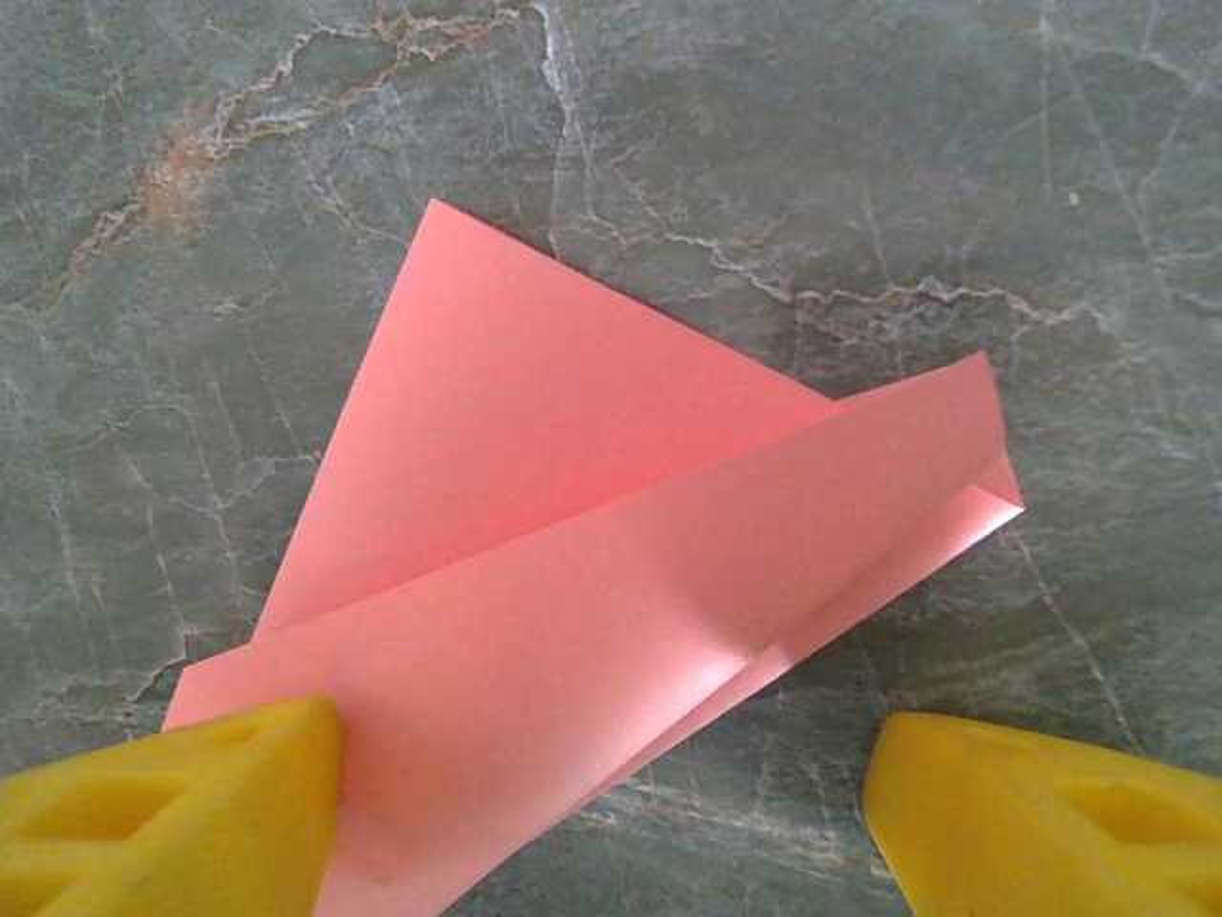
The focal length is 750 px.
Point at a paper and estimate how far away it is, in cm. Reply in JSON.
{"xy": [583, 524], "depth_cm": 8.8}
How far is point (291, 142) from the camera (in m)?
0.104
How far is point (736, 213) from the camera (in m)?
0.087
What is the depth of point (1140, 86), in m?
0.074
